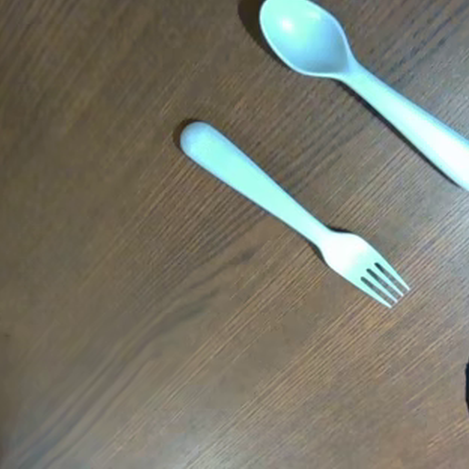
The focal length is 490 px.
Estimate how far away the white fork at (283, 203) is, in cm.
29.9
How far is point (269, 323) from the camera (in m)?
0.315
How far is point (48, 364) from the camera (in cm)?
34.1
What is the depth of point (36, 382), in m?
0.347
